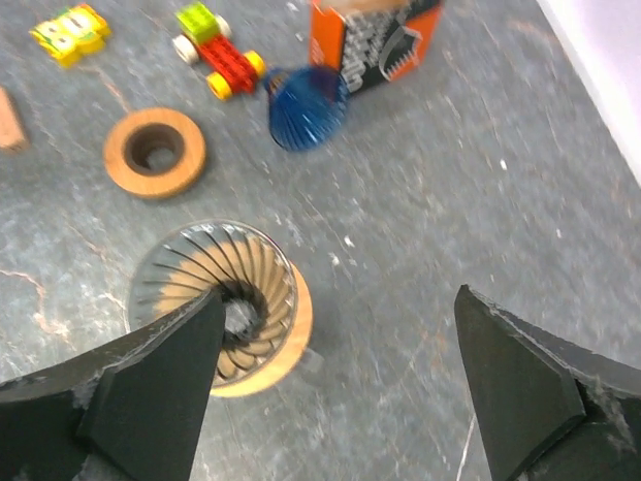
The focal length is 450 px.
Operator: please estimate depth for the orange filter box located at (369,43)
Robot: 44.2 centimetres
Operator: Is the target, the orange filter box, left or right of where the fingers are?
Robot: right
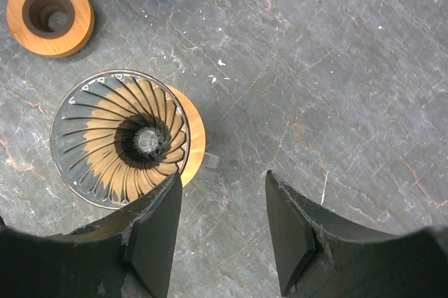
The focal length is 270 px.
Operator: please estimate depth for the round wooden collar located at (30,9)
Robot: 33.2 centimetres
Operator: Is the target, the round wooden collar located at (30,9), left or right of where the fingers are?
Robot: left
